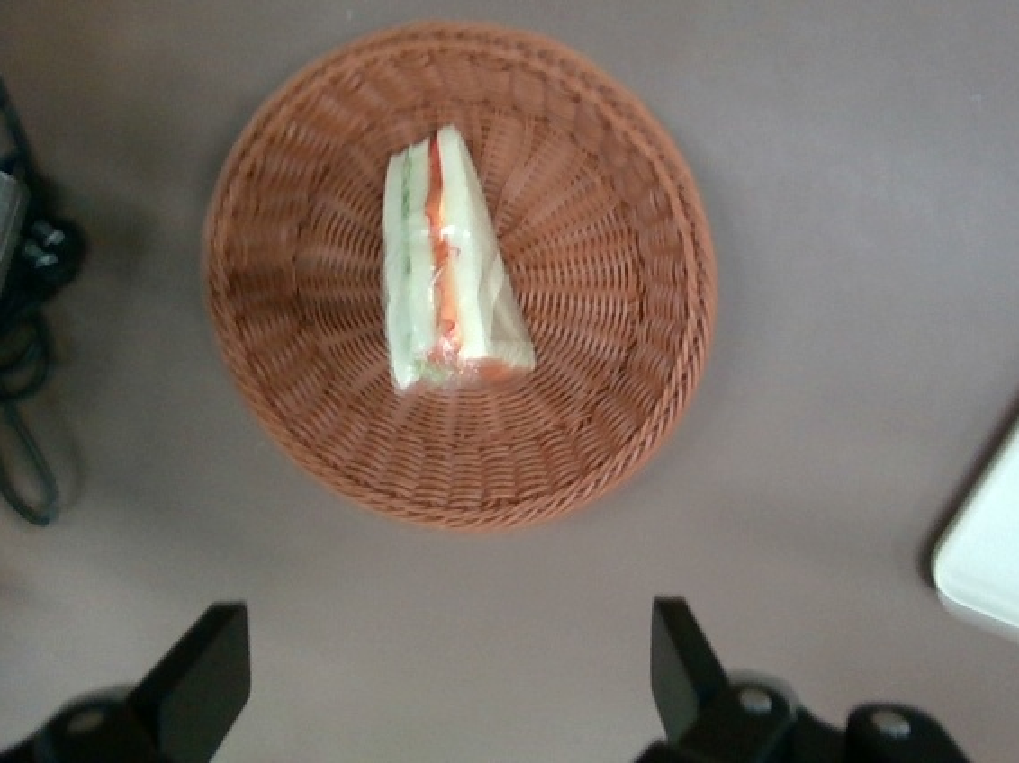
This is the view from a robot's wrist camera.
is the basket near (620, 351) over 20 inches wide nope
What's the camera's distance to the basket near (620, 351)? Roughly 43.5 centimetres.
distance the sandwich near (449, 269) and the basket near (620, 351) ~14.1 centimetres
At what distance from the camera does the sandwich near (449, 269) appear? 33.7 centimetres, roughly.
